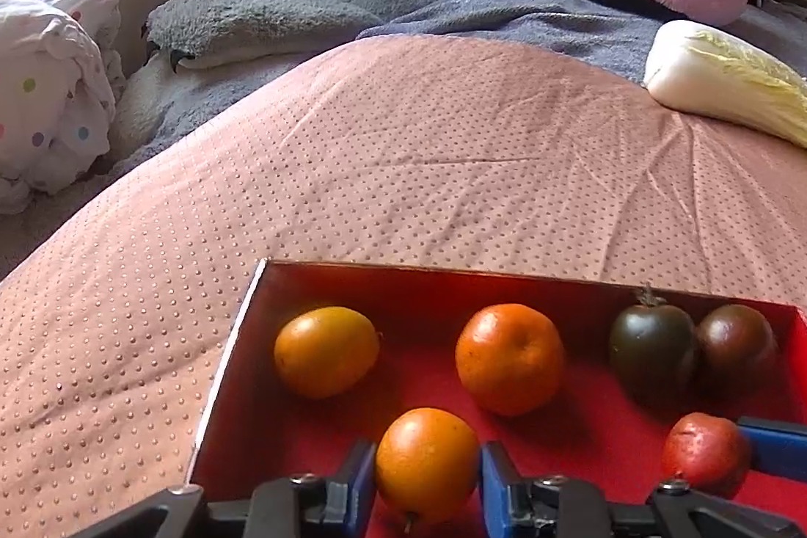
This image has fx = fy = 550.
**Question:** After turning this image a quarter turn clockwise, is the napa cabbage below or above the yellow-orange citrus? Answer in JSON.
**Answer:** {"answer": "below"}

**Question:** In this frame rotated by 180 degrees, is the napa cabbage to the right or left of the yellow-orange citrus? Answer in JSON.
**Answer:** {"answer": "left"}

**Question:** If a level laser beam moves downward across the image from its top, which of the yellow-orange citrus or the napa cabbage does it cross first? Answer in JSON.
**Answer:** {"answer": "the napa cabbage"}

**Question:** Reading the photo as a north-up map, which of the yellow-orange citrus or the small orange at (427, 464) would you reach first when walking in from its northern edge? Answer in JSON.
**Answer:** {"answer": "the yellow-orange citrus"}

